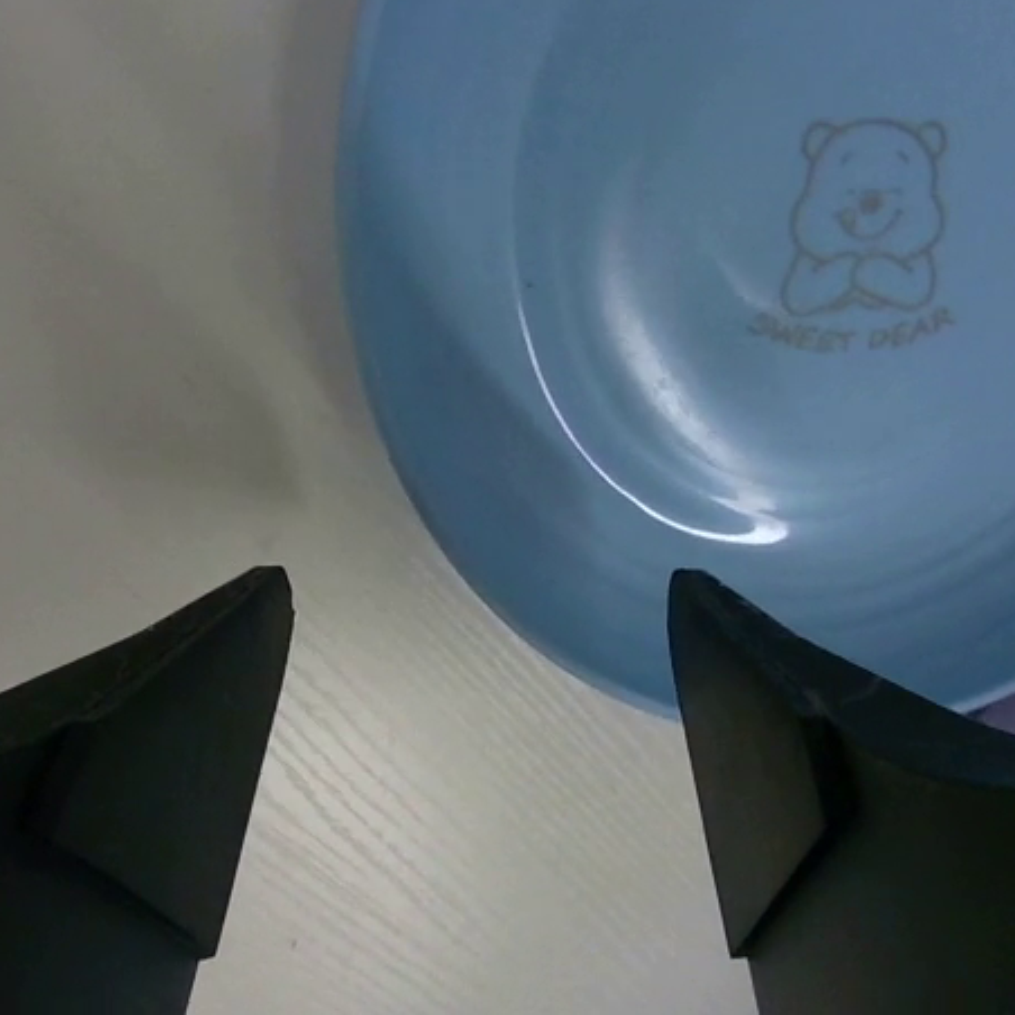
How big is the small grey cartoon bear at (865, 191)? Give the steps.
Actual size ≈ 3.4 cm
Endpoints: (861, 304), (869, 121)
Size in the image = √((869 - 861)² + (304 - 121)²) = 183 px
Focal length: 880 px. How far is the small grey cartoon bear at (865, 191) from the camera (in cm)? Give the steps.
Distance = focal length × actual size / size in the image = 880 × 3.4 / 183 = 16.3 cm
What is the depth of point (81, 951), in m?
0.077
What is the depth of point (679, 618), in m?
0.137
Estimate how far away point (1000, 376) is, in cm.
18.4
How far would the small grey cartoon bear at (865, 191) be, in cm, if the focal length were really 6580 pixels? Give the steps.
Distance = focal length × actual size / size in the image = 6580 × 3.4 / 183 = 122.3 cm
